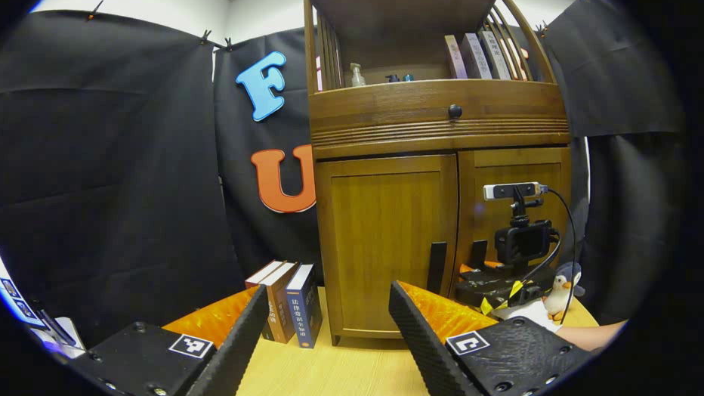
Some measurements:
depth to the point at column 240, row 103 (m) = 0.905
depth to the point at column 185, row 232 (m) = 0.737
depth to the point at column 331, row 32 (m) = 0.601
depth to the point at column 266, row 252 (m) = 1.005
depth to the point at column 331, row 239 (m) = 0.483
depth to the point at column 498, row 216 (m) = 0.416
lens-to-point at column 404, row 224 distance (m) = 0.451
